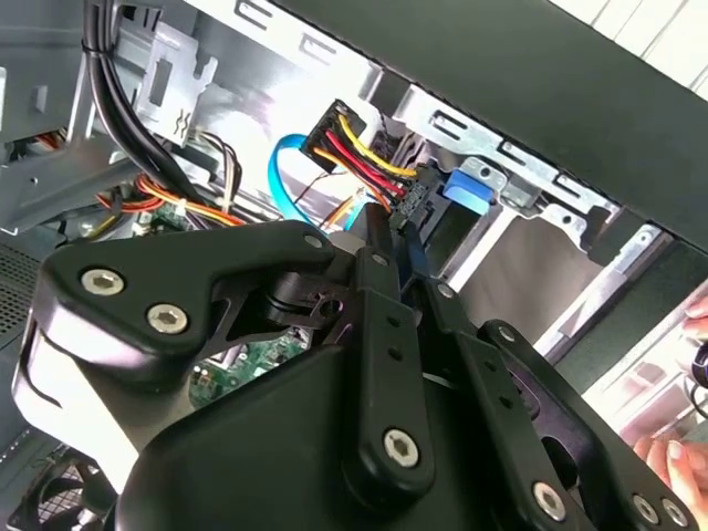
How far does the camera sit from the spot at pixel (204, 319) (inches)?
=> Looks like 2.9 inches.
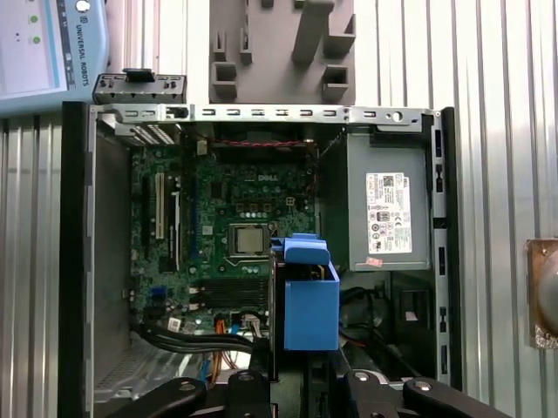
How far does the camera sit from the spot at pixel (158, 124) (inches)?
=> Looks like 12.7 inches.
